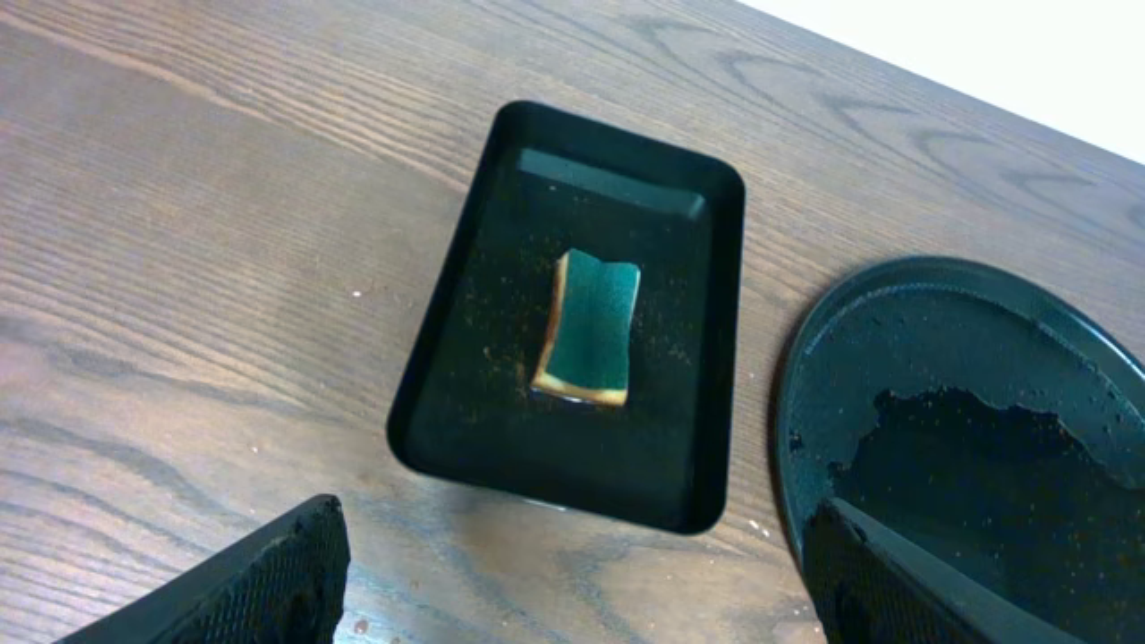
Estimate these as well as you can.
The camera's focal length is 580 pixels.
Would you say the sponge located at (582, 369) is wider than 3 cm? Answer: Yep.
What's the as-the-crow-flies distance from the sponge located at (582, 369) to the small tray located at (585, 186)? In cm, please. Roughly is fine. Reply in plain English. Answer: A straight line from the sponge located at (582, 369) to the small tray located at (585, 186) would be 16 cm long.
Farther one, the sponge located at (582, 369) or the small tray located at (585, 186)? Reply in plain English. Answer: Looking at the sponge located at (582, 369) and the small tray located at (585, 186), the one further back is the small tray.
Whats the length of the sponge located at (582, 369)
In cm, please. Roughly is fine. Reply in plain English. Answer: Taking its longest dimension, the sponge located at (582, 369) measures about 9 cm.
